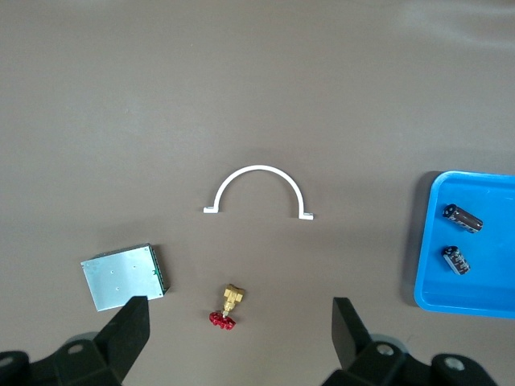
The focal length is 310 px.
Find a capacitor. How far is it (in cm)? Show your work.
Pixel: (462, 217)
Edges: (445, 207), (480, 229)
Apparent size = √((480 − 445)² + (229 − 207)²) = 41 px
Real size ≈ 7.0 cm
Distance from the camera = focal length × real size ÷ apparent size = 310 × 7.0 ÷ 41 = 52.9 cm
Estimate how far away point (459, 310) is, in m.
0.575
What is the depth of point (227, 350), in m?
0.620
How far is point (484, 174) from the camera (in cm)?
54.5
